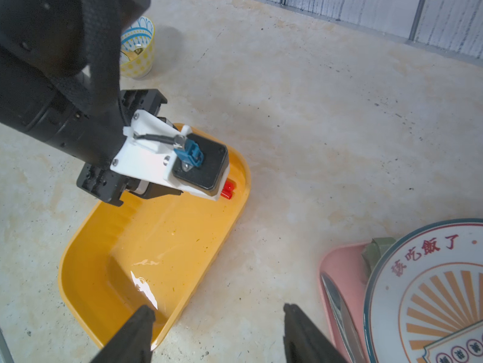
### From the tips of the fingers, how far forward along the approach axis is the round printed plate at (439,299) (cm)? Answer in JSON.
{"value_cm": 7.2}

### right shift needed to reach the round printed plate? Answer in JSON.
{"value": true}

